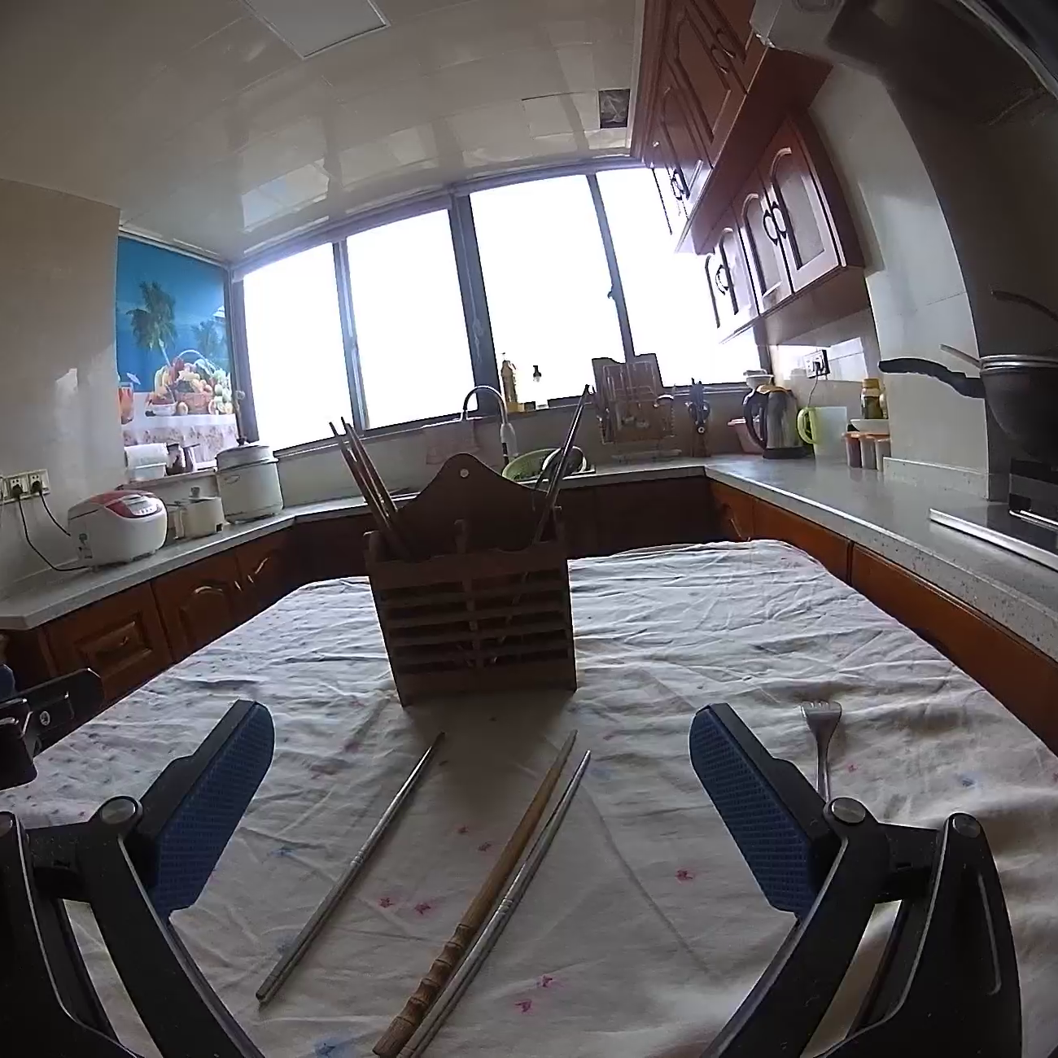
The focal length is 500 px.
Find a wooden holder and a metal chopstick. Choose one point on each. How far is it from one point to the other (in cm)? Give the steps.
Wooden holder: at (481, 607), depth ~ 37.1 cm
Metal chopstick: at (355, 867), depth ~ 21.3 cm
Gap across the image ~ 13.6 cm
Depth gap = 37.1 - 21.3 = 15.8 cm
Total distance = sqrt(gap across the image**2 + depth gap**2) = sqrt(13.6**2 + 15.8**2) = 20.8 cm
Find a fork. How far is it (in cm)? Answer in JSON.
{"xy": [823, 737], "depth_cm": 23.2}
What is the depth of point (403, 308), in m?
2.278
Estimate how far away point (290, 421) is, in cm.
253.1
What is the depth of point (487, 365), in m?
2.235
